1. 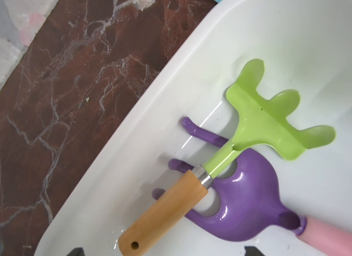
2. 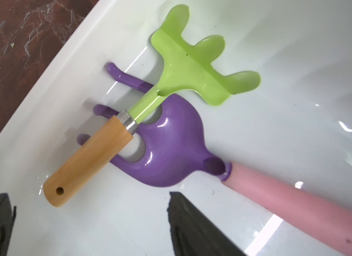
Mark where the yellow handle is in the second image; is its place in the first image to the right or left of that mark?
Right
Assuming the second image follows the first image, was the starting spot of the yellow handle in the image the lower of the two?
Yes
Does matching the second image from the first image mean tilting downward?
Yes
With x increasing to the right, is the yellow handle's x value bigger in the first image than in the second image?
Yes
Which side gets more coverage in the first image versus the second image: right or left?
Left
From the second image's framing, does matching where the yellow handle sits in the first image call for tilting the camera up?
Yes
